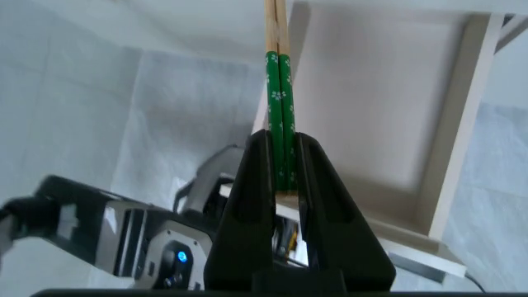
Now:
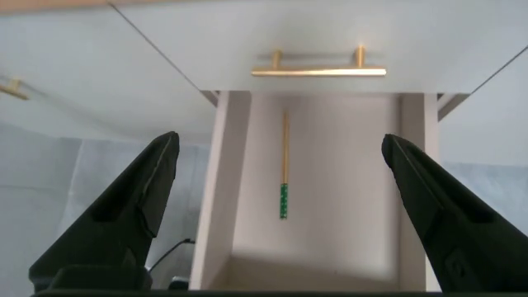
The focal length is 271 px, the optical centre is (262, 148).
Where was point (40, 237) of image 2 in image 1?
[111, 134]
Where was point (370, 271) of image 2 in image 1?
[396, 182]
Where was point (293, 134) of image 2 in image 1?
[345, 54]
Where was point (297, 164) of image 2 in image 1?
[345, 84]
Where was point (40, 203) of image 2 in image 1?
[109, 105]
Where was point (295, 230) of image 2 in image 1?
[334, 142]
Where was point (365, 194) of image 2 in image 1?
[405, 117]
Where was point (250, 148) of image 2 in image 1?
[302, 66]
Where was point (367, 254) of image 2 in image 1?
[396, 168]
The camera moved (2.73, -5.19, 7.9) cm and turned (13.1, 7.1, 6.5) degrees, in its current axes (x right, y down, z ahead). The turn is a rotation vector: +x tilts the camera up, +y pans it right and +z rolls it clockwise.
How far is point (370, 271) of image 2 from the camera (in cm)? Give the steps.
Same point in image 1: (396, 182)
Lens distortion: small
Corrected for the turn = (396, 182) rotated by (-13.1, -7.1, -6.5) degrees = (368, 230)
Disparity in y = 230 - 271 = -41 px
Pixels from centre = 230 - 148 = 82 px
Depth = (focal length × move down - pixels from centre × move ahead) / disparity = (271 × (-5.19) - 82 × 7.9) / (-41) = (-1406.49 - 647.8) / (-41) = -2054.29 / (-41) = 50.1 cm
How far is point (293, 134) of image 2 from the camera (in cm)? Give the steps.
Same point in image 1: (345, 54)
Lens distortion: small
Corrected for the turn = (345, 54) rotated by (-13.1, -7.1, -6.5) degrees = (299, 115)
Disparity in y = 115 - 134 = -19 px
Pixels from centre = 115 - 148 = -33 px
Depth = (focal length × move down - pixels from centre × move ahead) / disparity = (271 × (-5.19) - (-33) × 7.9) / (-19) = (-1406.49 - (-260.7)) / (-19) = -1145.79 / (-19) = 60.3 cm
